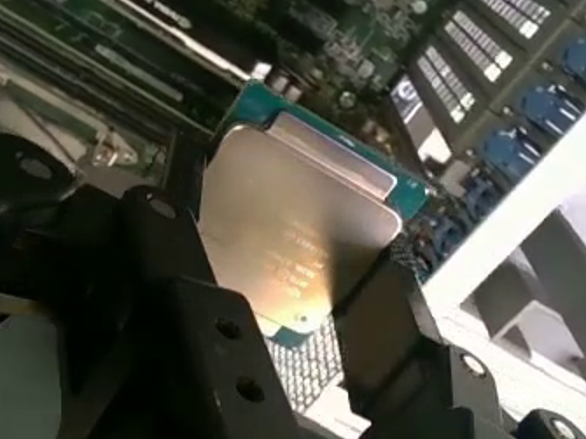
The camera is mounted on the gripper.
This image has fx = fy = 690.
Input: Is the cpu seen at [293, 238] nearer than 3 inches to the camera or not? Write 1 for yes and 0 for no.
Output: 0
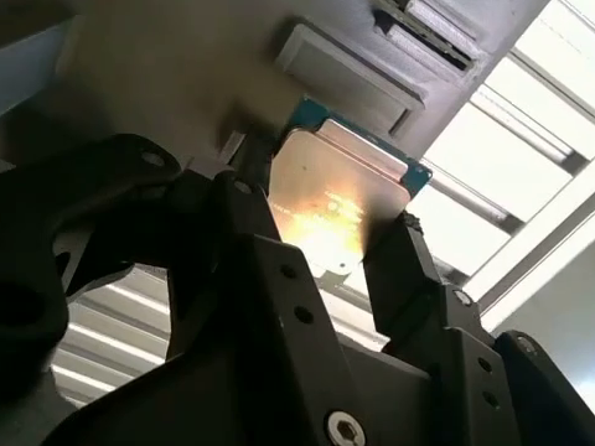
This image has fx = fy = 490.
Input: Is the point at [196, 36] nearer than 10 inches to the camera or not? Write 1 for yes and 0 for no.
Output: 1
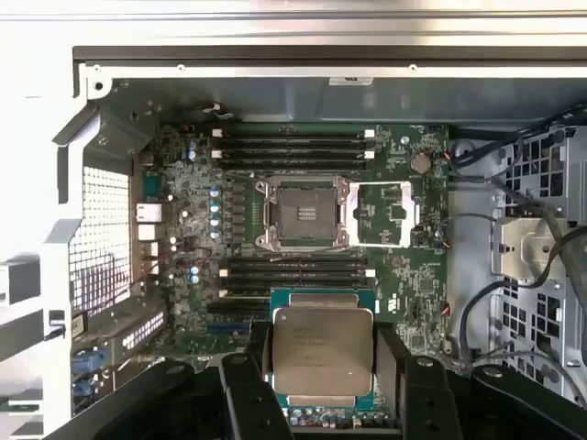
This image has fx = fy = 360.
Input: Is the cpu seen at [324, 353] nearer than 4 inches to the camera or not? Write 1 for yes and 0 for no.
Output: 0
